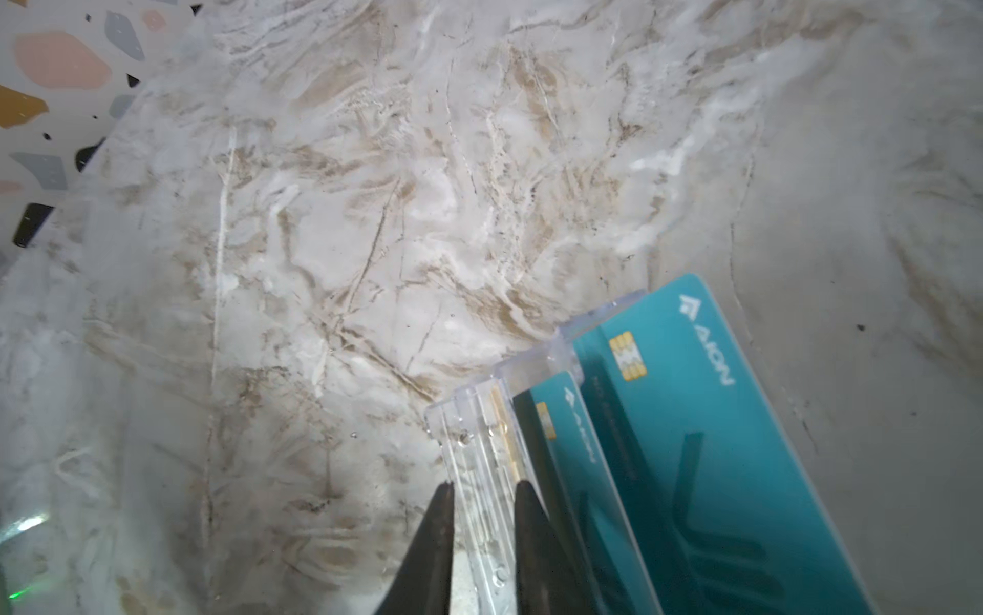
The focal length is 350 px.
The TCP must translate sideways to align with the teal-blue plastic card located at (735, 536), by 2.1 in to the right.
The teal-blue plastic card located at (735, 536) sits 2.8 in from the camera.
